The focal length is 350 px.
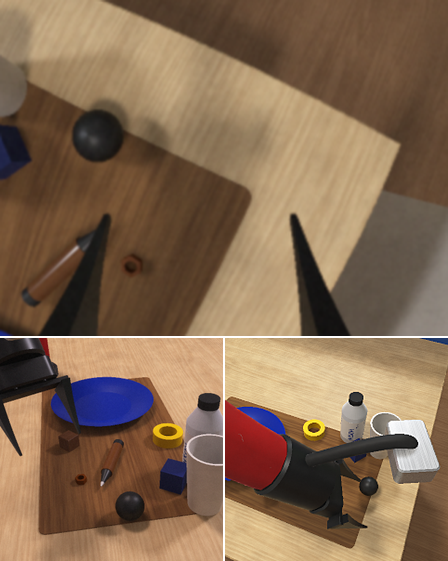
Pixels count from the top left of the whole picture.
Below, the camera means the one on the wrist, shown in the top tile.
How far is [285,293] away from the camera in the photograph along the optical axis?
28.1 centimetres

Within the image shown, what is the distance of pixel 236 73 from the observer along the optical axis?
0.885 ft

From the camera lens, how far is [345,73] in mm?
1034

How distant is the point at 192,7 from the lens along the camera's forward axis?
1016mm

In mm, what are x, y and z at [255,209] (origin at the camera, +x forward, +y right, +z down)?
(276, 25, 33)

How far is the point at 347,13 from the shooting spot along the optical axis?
3.350ft

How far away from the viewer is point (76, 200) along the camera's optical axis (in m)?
0.273

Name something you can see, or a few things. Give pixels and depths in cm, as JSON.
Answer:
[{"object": "nut", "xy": [126, 266], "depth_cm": 27.2}, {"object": "ball", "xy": [97, 135], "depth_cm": 23.1}, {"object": "marker", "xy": [55, 271], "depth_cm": 25.7}]

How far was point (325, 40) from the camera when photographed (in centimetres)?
102.6

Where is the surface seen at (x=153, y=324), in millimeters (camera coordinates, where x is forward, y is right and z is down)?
(280, -61, 135)

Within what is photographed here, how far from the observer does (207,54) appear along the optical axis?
0.881 ft
